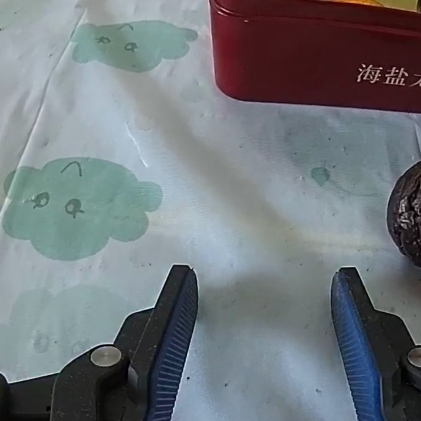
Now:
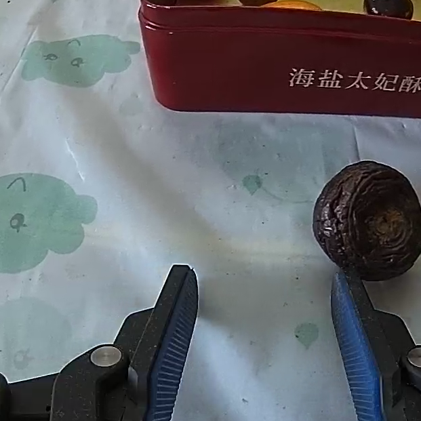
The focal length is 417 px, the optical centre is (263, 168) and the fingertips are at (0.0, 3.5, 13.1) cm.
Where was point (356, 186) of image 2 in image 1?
out of view
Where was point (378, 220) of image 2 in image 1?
out of view
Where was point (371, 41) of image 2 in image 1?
out of view
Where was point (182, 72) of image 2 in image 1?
[251, 61]
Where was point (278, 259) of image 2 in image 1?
[349, 250]
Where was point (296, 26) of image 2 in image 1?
[371, 22]
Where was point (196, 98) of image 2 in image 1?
[264, 88]
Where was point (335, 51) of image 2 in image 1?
[398, 49]
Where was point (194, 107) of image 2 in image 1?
[258, 97]
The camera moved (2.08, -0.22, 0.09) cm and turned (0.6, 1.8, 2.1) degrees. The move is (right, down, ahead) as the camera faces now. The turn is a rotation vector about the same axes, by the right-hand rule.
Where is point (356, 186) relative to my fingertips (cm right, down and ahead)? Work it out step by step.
Match in image 1: out of view, so can't triangulate
Depth ≈ 12.3 cm
Right of the camera = (x - centre x) * depth / focal length = (356 - 263) * 12.3 / 417 = 2.7 cm
Down from the camera = (y - centre y) * depth / focal length = (186 - 168) * 12.3 / 417 = 0.5 cm
From the fingertips = (right, down, depth) - fingertips = (2.7, 0.5, 12.3) - (0.0, 3.5, 13.1) = (2.7, -3.0, -0.8) cm
Between the fingers? no
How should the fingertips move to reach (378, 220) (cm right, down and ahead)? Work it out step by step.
Match in image 1: out of view, so can't triangulate
Depth ≈ 12.4 cm
Right of the camera = (x - centre x) * depth / focal length = (378 - 263) * 12.4 / 417 = 3.4 cm
Down from the camera = (y - centre y) * depth / focal length = (220 - 168) * 12.4 / 417 = 1.5 cm
From the fingertips = (right, down, depth) - fingertips = (3.4, 1.5, 12.4) - (0.0, 3.5, 13.1) = (3.4, -2.0, -0.7) cm
Between the fingers? no
